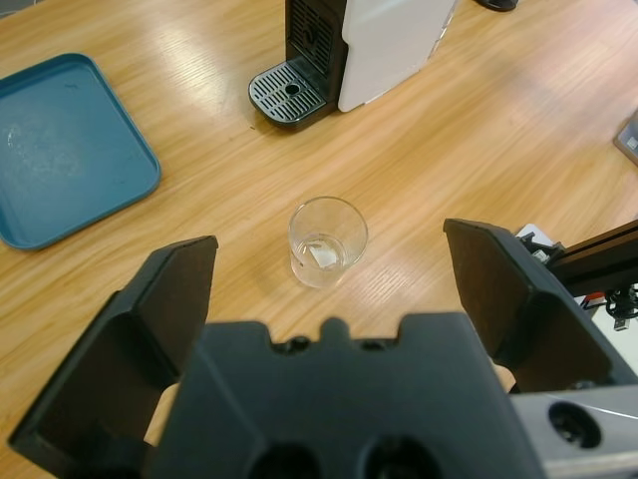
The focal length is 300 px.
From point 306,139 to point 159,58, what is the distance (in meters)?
0.228

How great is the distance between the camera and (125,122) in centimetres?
35.5

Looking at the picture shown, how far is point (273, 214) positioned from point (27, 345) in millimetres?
271

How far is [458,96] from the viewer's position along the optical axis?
0.451 m

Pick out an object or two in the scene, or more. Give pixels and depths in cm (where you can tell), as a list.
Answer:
- glass [327,239]
- drip grate [291,90]: 37.6 cm

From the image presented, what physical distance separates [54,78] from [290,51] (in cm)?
30.1

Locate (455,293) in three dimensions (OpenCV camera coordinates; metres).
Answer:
(0.154, 0.042, 0.351)

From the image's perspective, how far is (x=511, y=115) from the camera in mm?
453

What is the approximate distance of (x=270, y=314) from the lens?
0.314 meters

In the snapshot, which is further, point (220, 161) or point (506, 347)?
point (220, 161)

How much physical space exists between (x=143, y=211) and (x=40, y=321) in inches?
5.65

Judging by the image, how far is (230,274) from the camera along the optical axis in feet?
1.053

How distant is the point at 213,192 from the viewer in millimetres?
348

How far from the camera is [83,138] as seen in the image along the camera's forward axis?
0.342 meters

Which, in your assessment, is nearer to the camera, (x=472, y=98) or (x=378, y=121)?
(x=378, y=121)

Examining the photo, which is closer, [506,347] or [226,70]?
[506,347]

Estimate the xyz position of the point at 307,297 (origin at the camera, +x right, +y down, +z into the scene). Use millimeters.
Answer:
(-20, 43, 324)

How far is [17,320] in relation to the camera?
27.8cm
